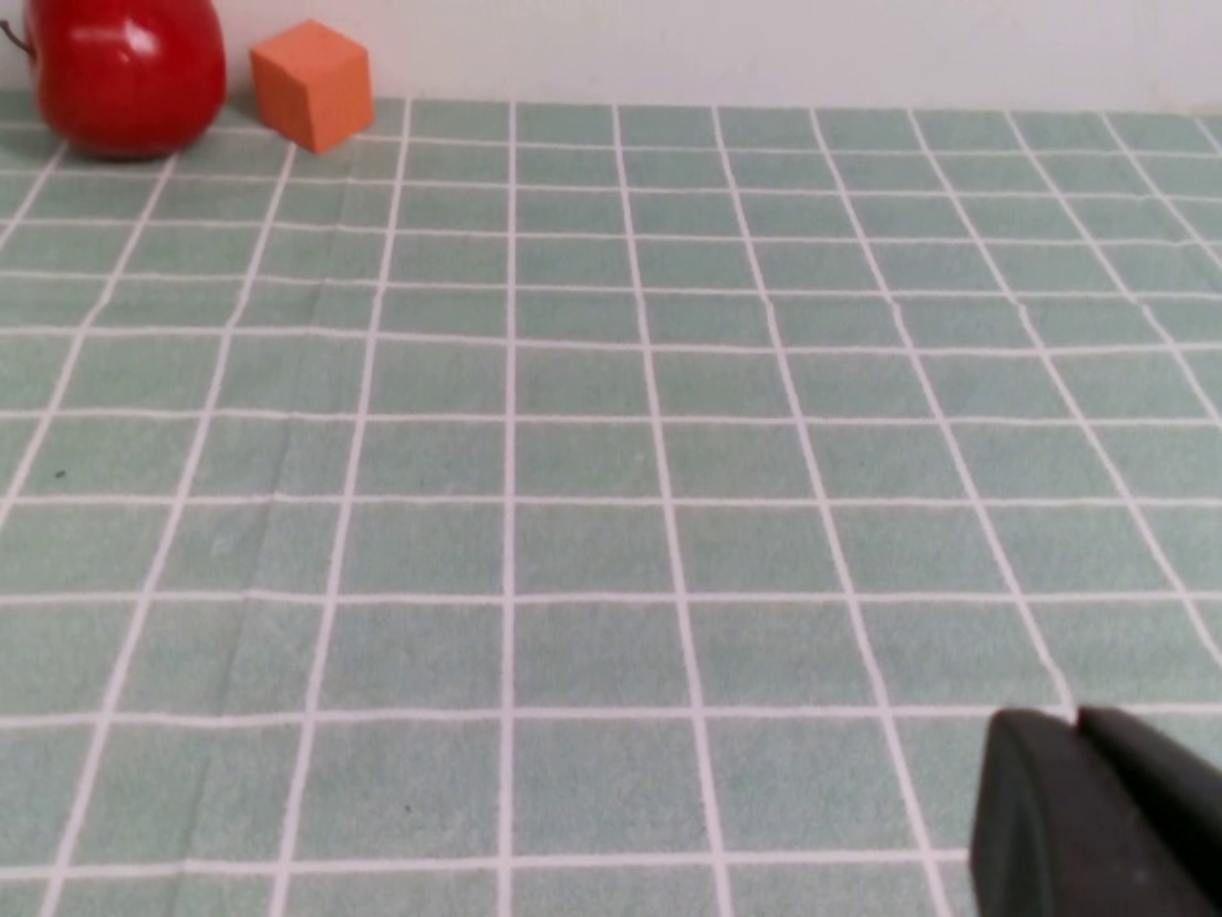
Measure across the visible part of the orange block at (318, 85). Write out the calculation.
Actual size ≈ 4.9 cm
Edge pixels: (257, 94), (368, 78)
Size in pixels = sqrt((368 - 257)^2 + (94 - 78)^2) = 112 px
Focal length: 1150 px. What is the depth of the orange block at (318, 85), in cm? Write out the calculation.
Depth = focal length * actual size / size in pixels = 1150 * 4.9 / 112 = 50.3 cm
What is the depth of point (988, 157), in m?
0.554
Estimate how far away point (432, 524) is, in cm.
34.5
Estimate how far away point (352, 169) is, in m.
0.501
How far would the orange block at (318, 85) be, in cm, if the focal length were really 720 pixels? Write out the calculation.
Depth = focal length * actual size / size in pixels = 720 * 4.9 / 112 = 31.5 cm
